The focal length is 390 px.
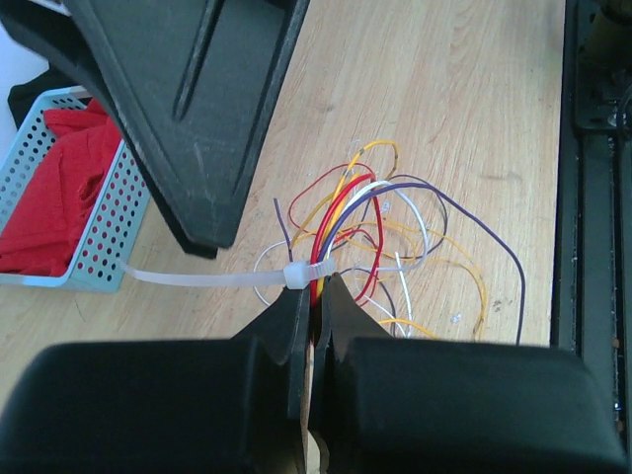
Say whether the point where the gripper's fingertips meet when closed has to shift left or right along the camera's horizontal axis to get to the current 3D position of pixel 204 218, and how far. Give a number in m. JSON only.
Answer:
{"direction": "left", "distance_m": 0.024}

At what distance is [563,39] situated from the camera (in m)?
0.453

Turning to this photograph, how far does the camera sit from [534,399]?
0.031 meters

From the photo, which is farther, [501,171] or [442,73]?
[442,73]

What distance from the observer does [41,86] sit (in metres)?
0.588

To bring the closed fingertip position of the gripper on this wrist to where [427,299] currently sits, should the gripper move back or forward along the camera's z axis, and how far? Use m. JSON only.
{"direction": "forward", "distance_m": 0.227}

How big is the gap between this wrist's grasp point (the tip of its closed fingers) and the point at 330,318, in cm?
5.6

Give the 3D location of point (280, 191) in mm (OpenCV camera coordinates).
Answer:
(-44, -58, 482)

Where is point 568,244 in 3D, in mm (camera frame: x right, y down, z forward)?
(236, 6, 359)

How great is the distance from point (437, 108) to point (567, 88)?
0.452ft

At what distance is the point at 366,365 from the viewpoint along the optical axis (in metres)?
0.034

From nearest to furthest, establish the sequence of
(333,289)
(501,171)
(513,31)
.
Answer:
(333,289) → (501,171) → (513,31)

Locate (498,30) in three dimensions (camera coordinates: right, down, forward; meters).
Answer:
(0.231, -0.264, 0.486)

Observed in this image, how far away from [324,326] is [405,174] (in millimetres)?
374

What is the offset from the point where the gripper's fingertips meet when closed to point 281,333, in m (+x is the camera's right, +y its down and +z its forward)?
(-0.001, 0.003, -0.065)

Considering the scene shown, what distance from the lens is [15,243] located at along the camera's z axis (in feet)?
1.623

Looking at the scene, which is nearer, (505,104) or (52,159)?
(505,104)

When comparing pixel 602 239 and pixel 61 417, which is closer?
pixel 61 417

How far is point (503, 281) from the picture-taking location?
0.363 m

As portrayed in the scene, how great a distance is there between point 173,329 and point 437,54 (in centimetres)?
47.4

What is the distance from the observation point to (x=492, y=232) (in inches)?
15.12

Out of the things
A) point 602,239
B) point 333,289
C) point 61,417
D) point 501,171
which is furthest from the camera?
point 501,171

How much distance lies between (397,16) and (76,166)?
0.498m

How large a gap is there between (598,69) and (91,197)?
59.4cm

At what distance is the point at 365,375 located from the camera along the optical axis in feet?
0.110

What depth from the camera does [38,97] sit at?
1.900ft
